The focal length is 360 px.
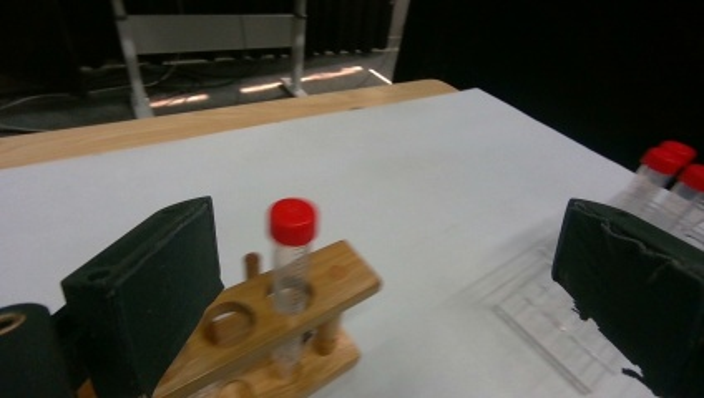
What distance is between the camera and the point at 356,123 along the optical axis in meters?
0.49

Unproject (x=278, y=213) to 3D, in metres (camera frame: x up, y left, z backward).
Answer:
(-0.005, 0.030, -0.146)

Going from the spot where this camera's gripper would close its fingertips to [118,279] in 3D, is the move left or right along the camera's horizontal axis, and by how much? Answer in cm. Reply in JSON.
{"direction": "left", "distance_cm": 4.6}

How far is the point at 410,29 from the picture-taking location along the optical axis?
150.5 cm

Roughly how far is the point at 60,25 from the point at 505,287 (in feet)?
5.30

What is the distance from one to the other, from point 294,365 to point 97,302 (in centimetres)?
17.1

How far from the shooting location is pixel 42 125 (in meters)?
1.42

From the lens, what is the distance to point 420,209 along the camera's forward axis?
372 millimetres

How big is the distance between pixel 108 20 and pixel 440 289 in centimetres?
214.2

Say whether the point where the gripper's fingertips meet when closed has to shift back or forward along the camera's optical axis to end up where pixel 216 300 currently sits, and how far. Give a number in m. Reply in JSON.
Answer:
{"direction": "forward", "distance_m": 0.047}

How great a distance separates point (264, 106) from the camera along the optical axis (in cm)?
53.1

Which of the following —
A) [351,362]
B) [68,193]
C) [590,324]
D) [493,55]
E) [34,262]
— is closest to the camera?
[351,362]

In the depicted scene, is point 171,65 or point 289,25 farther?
point 171,65

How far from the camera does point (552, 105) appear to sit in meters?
1.11

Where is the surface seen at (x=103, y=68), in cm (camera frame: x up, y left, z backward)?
(68.0, 128.8, -185.2)

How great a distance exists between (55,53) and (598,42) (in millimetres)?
1780

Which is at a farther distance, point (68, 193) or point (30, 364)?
point (68, 193)

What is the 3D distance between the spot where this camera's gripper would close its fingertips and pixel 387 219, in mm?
240

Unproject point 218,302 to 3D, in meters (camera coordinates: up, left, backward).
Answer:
(-0.046, 0.060, -0.161)

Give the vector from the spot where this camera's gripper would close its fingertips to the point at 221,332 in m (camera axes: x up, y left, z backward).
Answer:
(-0.049, 0.065, -0.039)

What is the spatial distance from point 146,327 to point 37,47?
70.19 inches

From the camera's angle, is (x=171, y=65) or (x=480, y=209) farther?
(x=171, y=65)

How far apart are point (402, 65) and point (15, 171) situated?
150.5 centimetres

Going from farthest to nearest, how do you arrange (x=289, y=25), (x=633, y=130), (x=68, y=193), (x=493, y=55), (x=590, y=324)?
(x=289, y=25) → (x=493, y=55) → (x=633, y=130) → (x=68, y=193) → (x=590, y=324)

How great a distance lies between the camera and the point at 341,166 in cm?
41.0

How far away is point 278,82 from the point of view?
201.1 cm

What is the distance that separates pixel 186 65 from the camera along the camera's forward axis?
6.563 feet
